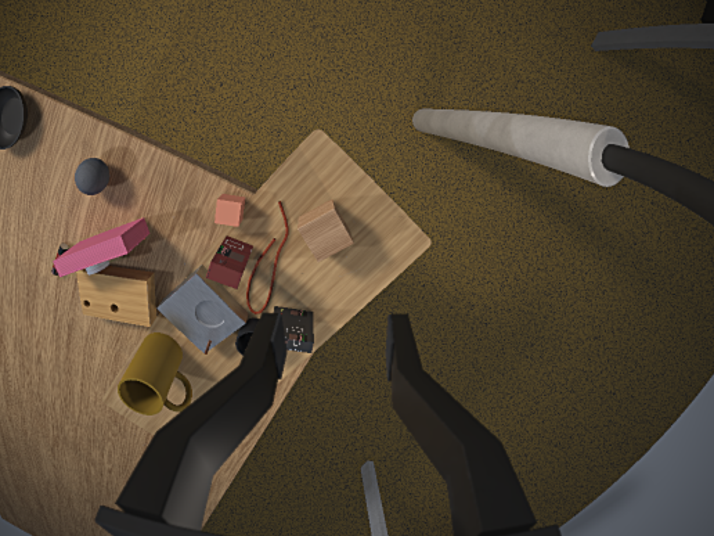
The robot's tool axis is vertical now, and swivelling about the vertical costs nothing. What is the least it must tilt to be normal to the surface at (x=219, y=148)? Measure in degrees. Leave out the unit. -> 0
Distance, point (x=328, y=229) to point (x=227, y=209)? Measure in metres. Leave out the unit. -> 0.117
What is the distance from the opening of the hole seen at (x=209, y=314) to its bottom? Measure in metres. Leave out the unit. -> 0.005
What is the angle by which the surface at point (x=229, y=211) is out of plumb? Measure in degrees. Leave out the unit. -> 90
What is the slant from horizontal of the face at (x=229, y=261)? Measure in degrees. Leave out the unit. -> 89
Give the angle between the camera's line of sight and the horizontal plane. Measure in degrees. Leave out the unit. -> 65
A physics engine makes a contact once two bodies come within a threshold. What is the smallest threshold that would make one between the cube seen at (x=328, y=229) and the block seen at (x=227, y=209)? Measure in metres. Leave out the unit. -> 0.067
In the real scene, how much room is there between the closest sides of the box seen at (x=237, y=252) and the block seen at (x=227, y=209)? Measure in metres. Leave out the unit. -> 0.023
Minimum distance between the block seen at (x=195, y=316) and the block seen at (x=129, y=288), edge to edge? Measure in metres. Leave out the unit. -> 0.012
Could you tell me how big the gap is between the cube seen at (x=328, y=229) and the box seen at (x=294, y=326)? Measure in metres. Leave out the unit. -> 0.091
